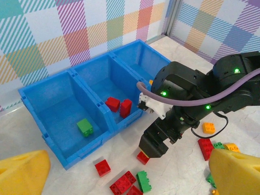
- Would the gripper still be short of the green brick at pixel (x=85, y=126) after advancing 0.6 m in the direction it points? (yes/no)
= no
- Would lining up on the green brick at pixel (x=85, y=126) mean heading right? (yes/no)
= no
